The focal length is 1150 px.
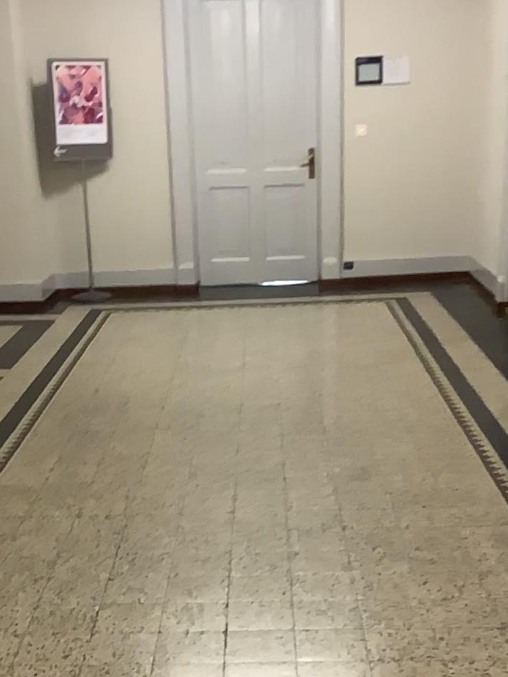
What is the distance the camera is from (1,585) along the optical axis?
3.63m

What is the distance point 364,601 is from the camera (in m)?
3.45

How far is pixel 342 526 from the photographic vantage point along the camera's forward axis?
13.4 feet

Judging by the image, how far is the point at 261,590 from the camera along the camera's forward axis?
3.54 meters

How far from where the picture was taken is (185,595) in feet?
11.5
